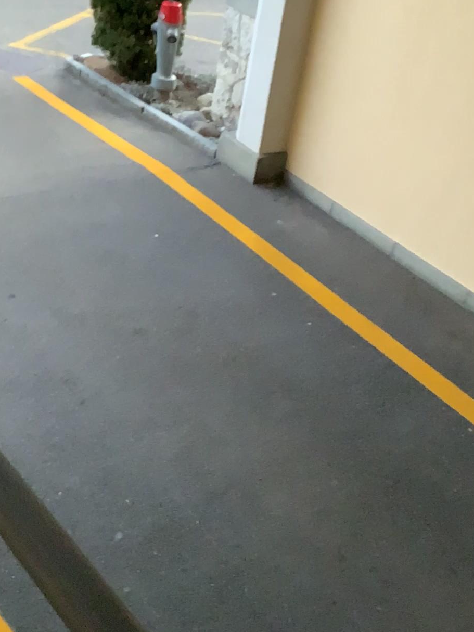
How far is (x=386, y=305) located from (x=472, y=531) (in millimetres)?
1622

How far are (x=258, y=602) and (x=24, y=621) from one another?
78 cm

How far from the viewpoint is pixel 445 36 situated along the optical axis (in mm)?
4663

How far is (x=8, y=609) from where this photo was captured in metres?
2.64

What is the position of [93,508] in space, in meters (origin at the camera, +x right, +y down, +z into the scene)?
(-0.53, 0.71, 3.15)

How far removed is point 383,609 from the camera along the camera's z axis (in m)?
2.98

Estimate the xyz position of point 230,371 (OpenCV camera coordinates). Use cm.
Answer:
(-3, 26, 401)

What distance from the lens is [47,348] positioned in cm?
391

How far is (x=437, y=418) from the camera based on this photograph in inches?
155

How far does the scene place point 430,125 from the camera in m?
4.86

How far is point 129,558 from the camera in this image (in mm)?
2972

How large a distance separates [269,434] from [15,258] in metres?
1.81

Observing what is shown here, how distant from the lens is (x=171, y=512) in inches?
126

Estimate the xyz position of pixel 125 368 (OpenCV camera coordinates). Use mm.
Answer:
(-520, 240, 3895)

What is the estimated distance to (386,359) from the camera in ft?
14.0
